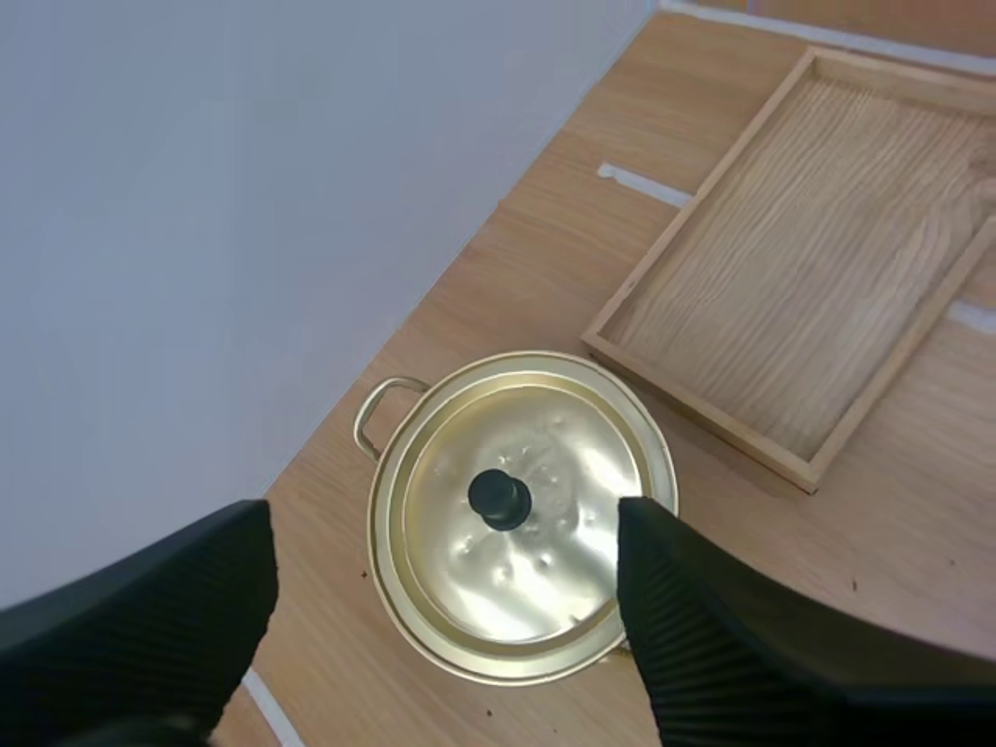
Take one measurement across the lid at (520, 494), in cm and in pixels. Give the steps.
Physical size ≈ 17.0 cm
Opposite edges: (450, 672), (576, 357)
Size in the image = sqrt((576 - 450)^2 + (672 - 357)^2) = 339 px
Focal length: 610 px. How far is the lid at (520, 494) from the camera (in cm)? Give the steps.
Depth = focal length * physical size / size in the image = 610 * 17.0 / 339 = 30.6 cm
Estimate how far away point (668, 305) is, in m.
0.392
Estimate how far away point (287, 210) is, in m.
0.359
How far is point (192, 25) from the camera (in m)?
0.275
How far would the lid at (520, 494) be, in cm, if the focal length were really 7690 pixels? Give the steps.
Depth = focal length * physical size / size in the image = 7690 * 17.0 / 339 = 385.6 cm
